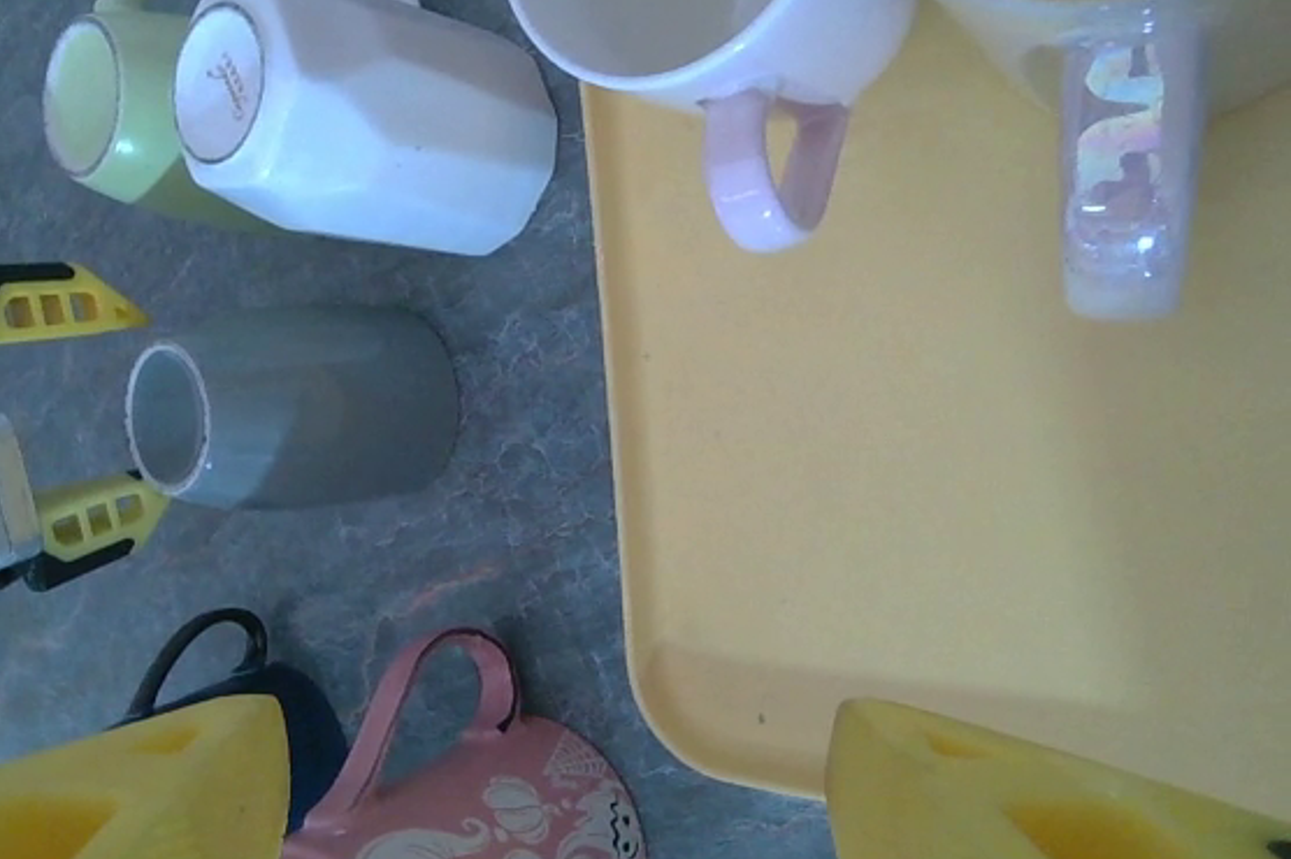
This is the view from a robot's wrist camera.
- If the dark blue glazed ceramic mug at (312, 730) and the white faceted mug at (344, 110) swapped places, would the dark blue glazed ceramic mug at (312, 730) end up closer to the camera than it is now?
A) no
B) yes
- B
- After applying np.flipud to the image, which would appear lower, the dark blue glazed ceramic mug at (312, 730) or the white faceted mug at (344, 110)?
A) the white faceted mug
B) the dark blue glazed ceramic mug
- A
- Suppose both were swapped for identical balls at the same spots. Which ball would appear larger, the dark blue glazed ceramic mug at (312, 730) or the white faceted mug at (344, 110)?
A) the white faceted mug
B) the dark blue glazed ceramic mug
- A
